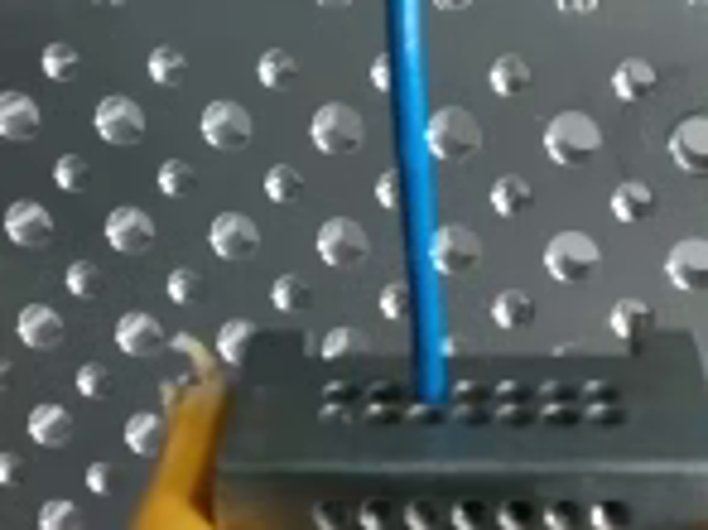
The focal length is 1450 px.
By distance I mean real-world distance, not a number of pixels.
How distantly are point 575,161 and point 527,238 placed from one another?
0.016 metres

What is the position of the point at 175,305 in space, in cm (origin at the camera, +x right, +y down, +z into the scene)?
(-3.2, 0.7, 26.3)

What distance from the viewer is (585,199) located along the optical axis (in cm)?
23.3

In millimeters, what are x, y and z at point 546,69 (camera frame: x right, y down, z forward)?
(31, -31, 228)

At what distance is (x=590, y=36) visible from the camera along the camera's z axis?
22.4 centimetres

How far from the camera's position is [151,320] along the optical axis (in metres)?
0.268

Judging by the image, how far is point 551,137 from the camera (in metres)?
0.231

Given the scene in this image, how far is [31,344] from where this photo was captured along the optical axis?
0.276m

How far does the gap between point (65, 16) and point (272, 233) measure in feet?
0.168

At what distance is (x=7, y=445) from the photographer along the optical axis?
28.5 centimetres

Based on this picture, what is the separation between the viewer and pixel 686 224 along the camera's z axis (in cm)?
22.9

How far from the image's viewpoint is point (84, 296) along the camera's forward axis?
26.8 centimetres

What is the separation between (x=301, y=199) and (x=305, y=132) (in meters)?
0.012

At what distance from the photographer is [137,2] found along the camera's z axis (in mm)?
246

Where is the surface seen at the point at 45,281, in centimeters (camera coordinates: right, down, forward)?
(-5.6, 0.3, 27.0)
